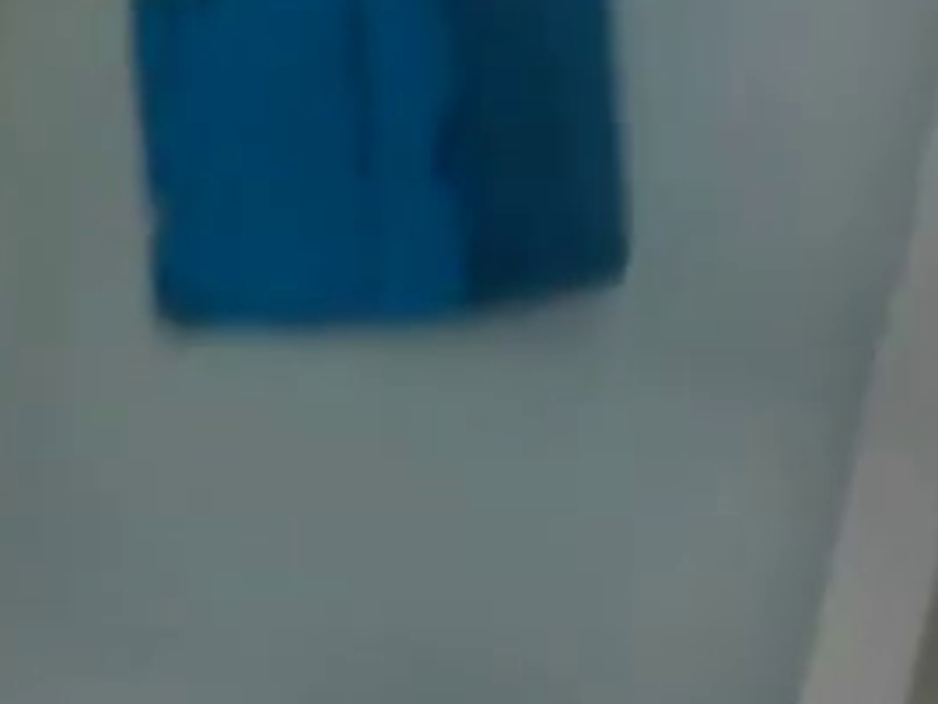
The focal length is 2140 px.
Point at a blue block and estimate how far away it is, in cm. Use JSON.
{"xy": [379, 99], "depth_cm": 28.1}
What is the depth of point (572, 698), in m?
0.332
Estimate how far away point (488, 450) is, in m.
0.341
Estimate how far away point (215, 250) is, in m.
0.299
